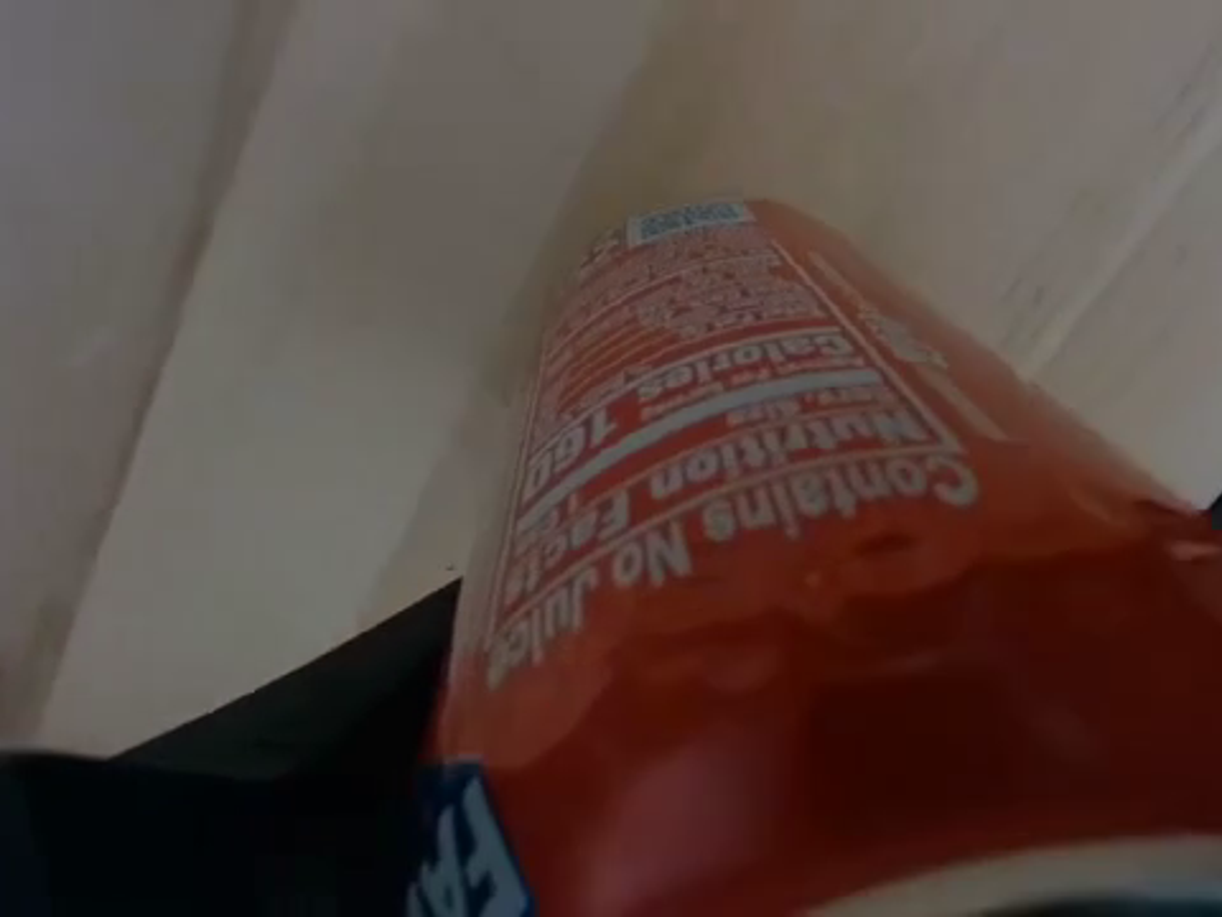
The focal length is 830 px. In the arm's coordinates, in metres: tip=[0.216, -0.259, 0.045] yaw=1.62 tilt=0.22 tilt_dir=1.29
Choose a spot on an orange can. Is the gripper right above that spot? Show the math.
Orange can: at (882, 673)
Where the gripper would land: (698, 444)
Error right in the image ≈ -0.011 m (as if seen from straight overhead; perspective puts the point's pixel right of the landing spot)
Error up in the image ≈ 0.033 m (as if seen from straight overhead; perspective puts the point's pixel below the landing spot)
Image right, in the arm's axes = (cos(yaw), sin(yaw)) = (cos(1.62), sin(1.62)) = (-0.049, 0.999)
Image up, in the arm's axes = (-sin(yaw), cos(yaw)) = (-0.999, -0.049)
Move = error right × image right + error up × image up = -0.011 × (-0.049, 0.999) + 0.033 × (-0.999, -0.049) = (-0.032, -0.013) m
Target = tip + move = (0.216, -0.259) + (-0.032, -0.013) = (0.184, -0.272) m
Length of the move = √((-0.032)² + (-0.013)²) = 0.035 m
Lined up (within 0.02 m)? 0.035 ≥ 0.02, so no
